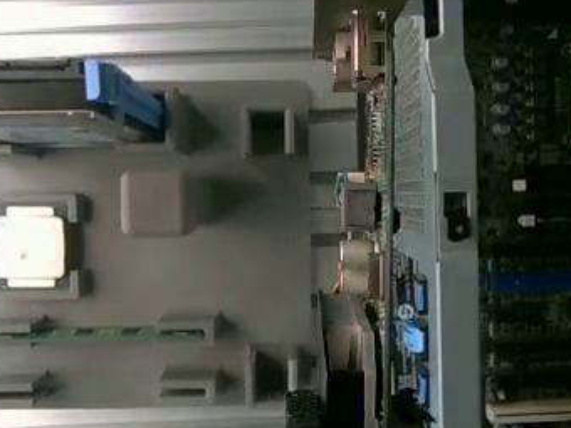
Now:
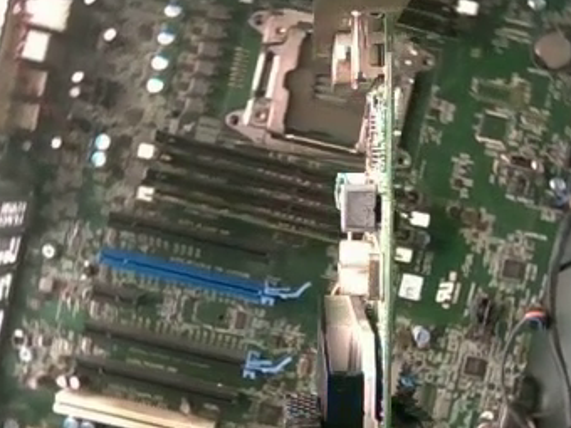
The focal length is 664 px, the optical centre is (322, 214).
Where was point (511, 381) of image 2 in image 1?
out of view
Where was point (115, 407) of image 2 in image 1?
[539, 406]
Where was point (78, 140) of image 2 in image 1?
hidden
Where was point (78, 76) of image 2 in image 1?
hidden
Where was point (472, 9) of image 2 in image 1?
out of view
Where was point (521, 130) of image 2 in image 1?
out of view
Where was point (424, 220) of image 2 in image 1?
out of view
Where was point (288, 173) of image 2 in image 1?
out of view
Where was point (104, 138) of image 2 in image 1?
hidden
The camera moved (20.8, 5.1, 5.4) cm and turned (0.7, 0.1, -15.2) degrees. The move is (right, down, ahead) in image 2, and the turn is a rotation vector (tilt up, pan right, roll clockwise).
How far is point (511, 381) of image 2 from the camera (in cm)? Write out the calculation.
Same point in image 1: out of view, so can't triangulate
Depth by eye ≈ 37.0 cm
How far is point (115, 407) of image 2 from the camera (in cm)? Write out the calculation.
Same point in image 1: (539, 406)
Lens distortion: small
Without the rotation = (539, 406) rotated by (-0.7, -0.1, 15.2) degrees = (479, 465)
Disparity in x = 479 - 115 = 364 px
Pixels from centre = 479 - 322 = 157 px
Depth = (focal length * move right - pixels from centre * move ahead) / disparity = (664 * 20.8 - 157 * 5.4) / 364 = (13811.2 - 847.8) / 364 = 12963.4 / 364 = 35.6 cm
